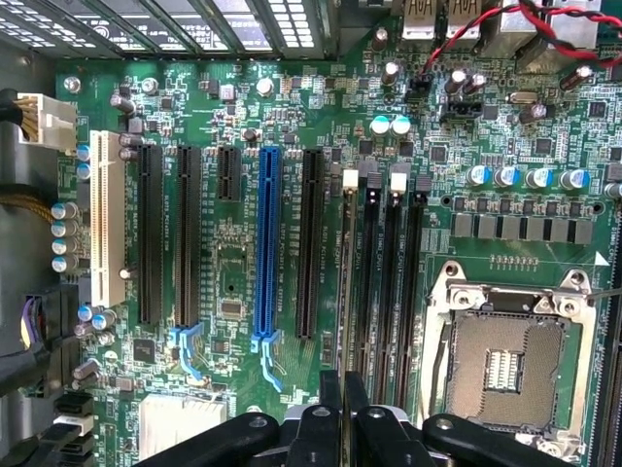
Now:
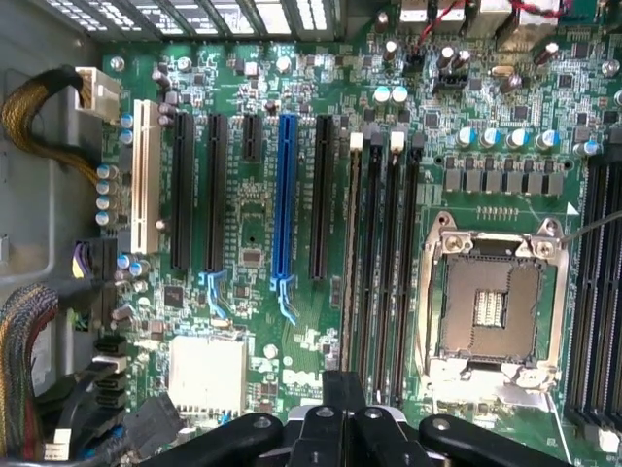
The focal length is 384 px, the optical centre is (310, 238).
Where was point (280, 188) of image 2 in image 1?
[262, 231]
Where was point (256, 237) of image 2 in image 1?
[235, 286]
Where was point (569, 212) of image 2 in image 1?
[597, 263]
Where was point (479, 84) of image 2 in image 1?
[495, 112]
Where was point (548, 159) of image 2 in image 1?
[574, 200]
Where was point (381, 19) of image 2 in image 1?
[379, 36]
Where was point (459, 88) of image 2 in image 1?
[471, 117]
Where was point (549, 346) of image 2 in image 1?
[571, 414]
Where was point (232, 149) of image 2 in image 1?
[207, 185]
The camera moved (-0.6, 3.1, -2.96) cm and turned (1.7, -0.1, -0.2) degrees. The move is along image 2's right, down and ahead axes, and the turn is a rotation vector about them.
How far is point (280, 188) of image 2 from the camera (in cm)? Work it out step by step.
Match in image 1: (262, 231)
Lens distortion: small
Without the rotation = (262, 231) rotated by (-1.7, 0.1, 0.2) degrees = (263, 242)
Shift in y = 242 − 188 = 54 px
Pixels from centre = 242 − 238 = 4 px
Depth = (focal length × move down − pixels from centre × move ahead) ÷ shift = (384 × 3.1 − 4 × (-2.96)) ÷ 54 = (1190.4 − (-11.84)) ÷ 54 = 1202.24 ÷ 54 = 22.3 cm
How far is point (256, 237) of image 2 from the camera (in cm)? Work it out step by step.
Match in image 1: (235, 286)
Lens distortion: small
Without the rotation = (235, 286) rotated by (-1.7, 0.1, 0.2) degrees = (235, 297)
Shift in y = 297 − 237 = 60 px
Pixels from centre = 297 − 238 = 59 px
Depth = (focal length × move down − pixels from centre × move ahead) ÷ shift = (384 × 3.1 − 59 × (-2.96)) ÷ 60 = (1190.4 − (-174.64)) ÷ 60 = 1365.04 ÷ 60 = 22.8 cm
